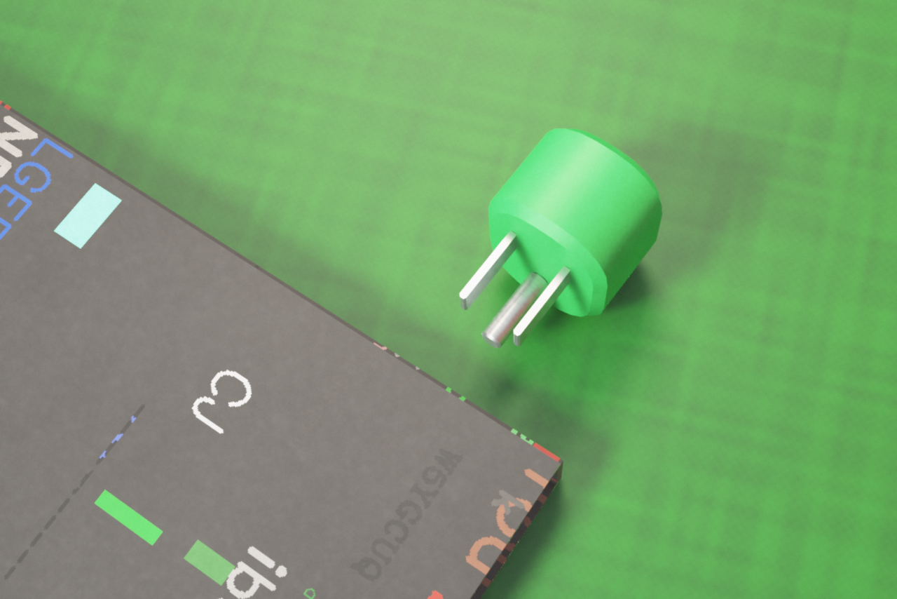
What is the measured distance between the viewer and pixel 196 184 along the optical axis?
290 millimetres

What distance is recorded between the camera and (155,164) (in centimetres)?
29.3

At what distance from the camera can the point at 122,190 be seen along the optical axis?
10.82 inches

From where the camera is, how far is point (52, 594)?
24.3 cm

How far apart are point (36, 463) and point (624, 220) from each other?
0.122 m

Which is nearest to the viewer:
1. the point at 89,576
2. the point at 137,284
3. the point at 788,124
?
the point at 89,576

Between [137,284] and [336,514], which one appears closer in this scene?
[336,514]

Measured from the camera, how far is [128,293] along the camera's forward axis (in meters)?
0.266

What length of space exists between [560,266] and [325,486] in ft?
0.202

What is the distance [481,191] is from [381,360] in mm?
50

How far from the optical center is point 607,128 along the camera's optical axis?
0.953ft

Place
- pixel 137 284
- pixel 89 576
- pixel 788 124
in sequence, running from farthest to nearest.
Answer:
pixel 788 124 > pixel 137 284 > pixel 89 576

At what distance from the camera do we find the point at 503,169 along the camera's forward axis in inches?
11.33

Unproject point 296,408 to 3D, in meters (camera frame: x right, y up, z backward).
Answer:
(-0.030, -0.021, -0.254)

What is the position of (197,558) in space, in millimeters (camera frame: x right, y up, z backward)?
(-47, -48, -244)

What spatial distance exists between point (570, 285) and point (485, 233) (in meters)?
0.032

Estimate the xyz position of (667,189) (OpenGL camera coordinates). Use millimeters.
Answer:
(48, 24, -284)

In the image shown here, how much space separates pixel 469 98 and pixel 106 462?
0.371ft

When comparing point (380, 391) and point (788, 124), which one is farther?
point (788, 124)

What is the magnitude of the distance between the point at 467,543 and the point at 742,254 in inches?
3.45

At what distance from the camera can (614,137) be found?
0.290 m

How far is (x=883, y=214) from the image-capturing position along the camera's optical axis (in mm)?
279

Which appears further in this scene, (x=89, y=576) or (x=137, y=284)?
(x=137, y=284)
